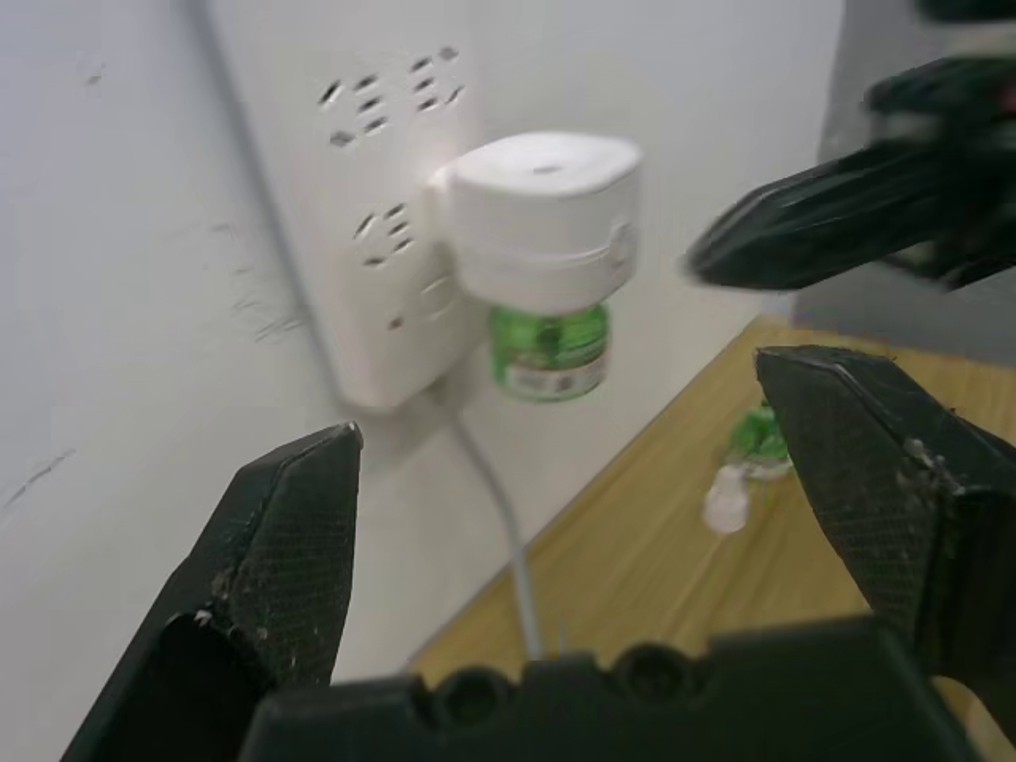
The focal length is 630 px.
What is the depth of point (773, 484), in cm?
44.3
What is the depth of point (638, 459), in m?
0.478
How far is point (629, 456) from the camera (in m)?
0.483
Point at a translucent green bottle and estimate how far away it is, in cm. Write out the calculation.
Position in the image: (548, 357)
Endpoints: (493, 354), (607, 352)
Size in pixels = sqrt((607 - 493)^2 + (354 - 352)^2) = 114 px
Actual size: about 4.0 cm
Depth = focal length * actual size / size in pixels = 630 * 4.0 / 114 = 22.1 cm
